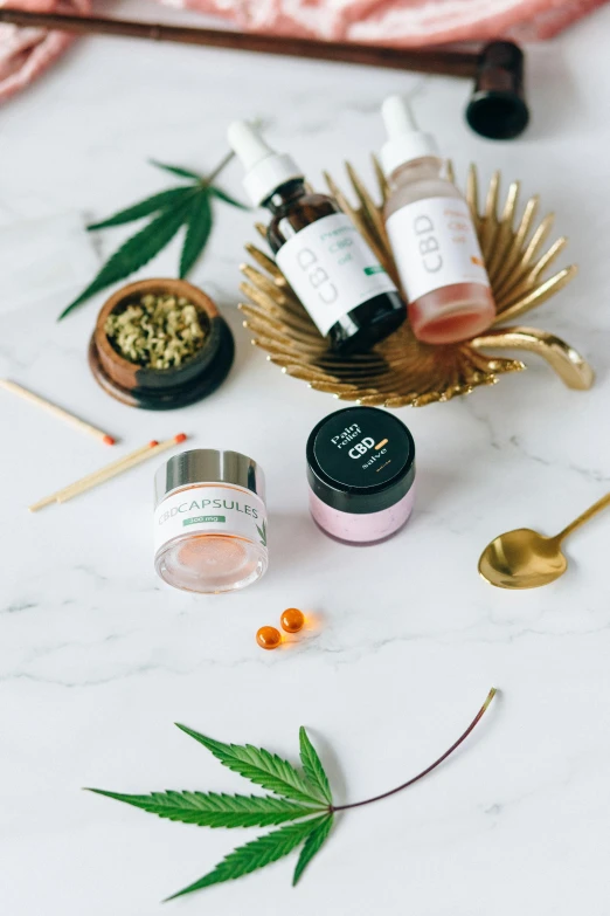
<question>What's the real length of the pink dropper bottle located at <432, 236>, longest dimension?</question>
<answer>About 9.7 cm.</answer>
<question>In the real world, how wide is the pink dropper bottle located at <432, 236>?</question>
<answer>About 3.2 cm.</answer>
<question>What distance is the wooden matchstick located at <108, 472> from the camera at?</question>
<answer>About 56.6 cm.</answer>
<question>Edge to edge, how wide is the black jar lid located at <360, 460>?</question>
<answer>About 3.9 cm.</answer>
